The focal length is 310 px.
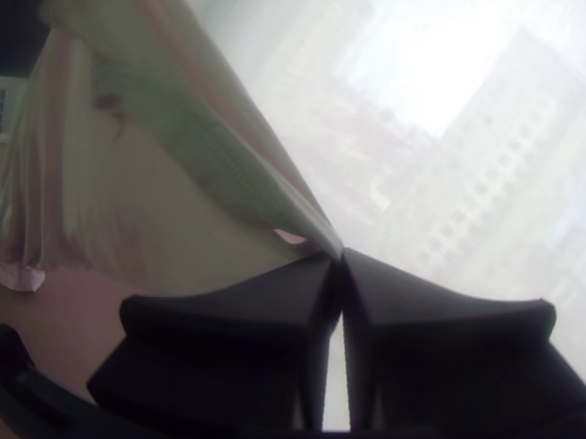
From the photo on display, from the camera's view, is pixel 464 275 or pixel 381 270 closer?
pixel 381 270

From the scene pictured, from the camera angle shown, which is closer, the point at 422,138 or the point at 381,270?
the point at 381,270

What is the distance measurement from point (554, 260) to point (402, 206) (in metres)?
0.344

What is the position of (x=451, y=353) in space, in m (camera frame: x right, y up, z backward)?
(0.022, -0.021, -0.038)

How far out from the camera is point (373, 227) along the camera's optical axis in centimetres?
58.5

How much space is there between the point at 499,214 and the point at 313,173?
37.4 cm

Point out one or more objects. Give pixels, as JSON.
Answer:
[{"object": "t-shirt", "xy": [153, 178]}]

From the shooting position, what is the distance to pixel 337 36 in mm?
505

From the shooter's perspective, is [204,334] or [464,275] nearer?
[204,334]

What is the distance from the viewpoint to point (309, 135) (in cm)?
58.6

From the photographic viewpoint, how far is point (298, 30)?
519 millimetres

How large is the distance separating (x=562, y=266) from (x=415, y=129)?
1.385 feet

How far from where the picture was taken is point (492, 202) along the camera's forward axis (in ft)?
1.563

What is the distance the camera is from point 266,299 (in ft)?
0.180

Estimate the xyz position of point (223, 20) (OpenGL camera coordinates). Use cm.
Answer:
(-17.4, 43.7, -57.4)

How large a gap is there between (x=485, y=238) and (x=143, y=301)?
593mm

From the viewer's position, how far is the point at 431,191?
519 millimetres

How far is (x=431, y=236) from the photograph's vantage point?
0.541 m
